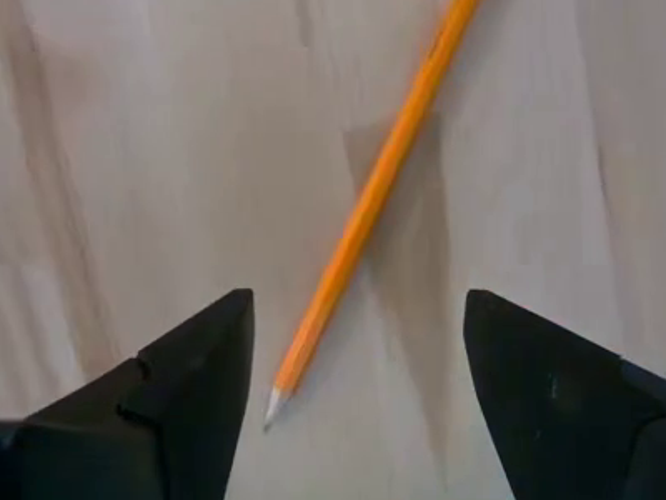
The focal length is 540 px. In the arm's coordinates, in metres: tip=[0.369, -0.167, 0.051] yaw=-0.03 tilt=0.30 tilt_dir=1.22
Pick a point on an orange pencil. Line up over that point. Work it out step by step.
Orange pencil: pixel (300, 359)
Where the gripper would land: (334, 271)
Offset right in the picture ≈ -0.011 m
Offset up in the picture ≈ -0.028 m
Picture right, in the arm's axes = (cos(yaw), sin(yaw)) = (cos(-0.03), sin(-0.03)) = (1.000, -0.030)
Picture up, in the arm's axes = (-sin(yaw), cos(yaw)) = (0.030, 1.000)
Move = offset right × picture right + offset up × picture up = -0.011 × (1.000, -0.030) + (-0.028) × (0.030, 1.000) = (-0.012, -0.028) m
Goal = tip + move = (0.369, -0.167) + (-0.012, -0.028) = (0.357, -0.195) m
Distance to move = √((-0.012)² + (-0.028)²) = 0.030 m
Already lined up (within 0.02 m)? 0.030 ≥ 0.02, so no
